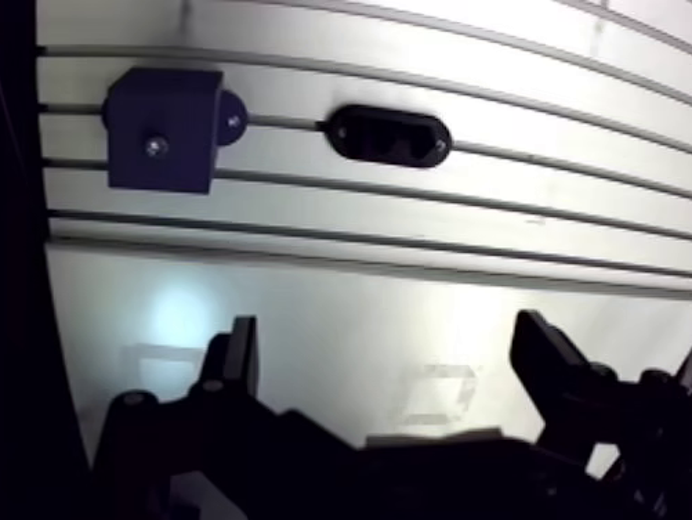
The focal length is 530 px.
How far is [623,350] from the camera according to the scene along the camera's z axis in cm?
59.7

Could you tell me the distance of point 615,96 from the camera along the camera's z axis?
434 mm

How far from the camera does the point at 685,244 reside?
54.1 centimetres

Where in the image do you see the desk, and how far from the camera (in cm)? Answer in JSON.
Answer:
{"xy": [402, 246], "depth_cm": 49.4}

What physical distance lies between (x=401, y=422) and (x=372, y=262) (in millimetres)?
223

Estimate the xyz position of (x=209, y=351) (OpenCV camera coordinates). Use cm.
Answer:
(-3.8, 2.6, 14.4)

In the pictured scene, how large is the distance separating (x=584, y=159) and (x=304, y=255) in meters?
0.284

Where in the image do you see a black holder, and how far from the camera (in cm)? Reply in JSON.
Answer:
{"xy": [391, 136], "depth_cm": 41.9}

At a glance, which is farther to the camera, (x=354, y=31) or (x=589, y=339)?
(x=589, y=339)

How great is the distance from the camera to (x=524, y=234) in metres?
0.503

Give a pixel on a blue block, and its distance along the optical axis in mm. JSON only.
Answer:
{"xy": [163, 129], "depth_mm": 337}

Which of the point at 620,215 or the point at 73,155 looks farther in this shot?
the point at 620,215

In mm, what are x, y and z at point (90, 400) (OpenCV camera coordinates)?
(-287, 160, 535)

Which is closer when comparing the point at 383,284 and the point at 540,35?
the point at 540,35

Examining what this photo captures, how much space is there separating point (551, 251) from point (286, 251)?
268 millimetres

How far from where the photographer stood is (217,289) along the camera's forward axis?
480mm

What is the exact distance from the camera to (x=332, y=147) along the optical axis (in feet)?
1.381

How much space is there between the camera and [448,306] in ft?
1.717

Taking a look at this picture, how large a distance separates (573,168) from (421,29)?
0.669ft

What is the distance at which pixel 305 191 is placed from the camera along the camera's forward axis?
0.452m
